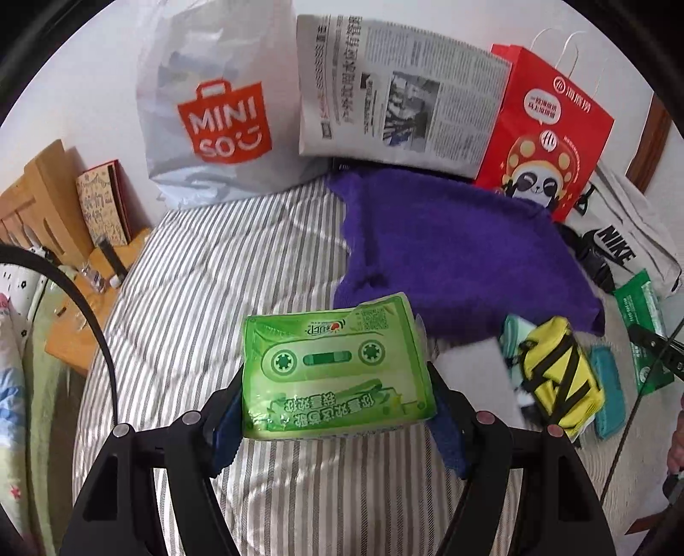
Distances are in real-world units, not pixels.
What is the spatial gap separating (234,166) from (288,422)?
27.0 centimetres

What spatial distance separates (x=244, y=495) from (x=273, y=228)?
25.8 centimetres

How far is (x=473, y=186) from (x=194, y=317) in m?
0.387

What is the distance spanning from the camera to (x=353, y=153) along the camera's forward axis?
0.268 m

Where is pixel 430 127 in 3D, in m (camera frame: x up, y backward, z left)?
(0.218, -0.271, -0.119)

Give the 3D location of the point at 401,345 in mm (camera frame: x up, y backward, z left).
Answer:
(-18, -93, -23)

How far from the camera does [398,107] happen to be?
0.254 m

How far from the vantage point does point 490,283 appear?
255mm

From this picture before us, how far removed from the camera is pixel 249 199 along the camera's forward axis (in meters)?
0.308

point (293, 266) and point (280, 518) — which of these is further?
point (293, 266)

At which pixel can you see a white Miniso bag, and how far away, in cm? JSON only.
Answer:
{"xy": [218, 115], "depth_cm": 18.4}

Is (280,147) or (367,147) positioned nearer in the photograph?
(280,147)

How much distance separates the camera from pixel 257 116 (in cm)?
20.2

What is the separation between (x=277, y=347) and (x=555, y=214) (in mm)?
516

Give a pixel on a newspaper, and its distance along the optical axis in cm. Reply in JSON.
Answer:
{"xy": [393, 99], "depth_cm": 24.5}

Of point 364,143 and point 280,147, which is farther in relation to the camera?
point 364,143

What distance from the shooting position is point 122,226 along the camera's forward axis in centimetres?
45.4

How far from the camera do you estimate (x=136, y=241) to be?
1.617ft

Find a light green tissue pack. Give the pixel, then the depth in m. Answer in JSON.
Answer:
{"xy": [336, 364], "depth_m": 0.091}

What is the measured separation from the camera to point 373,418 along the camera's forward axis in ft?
0.270
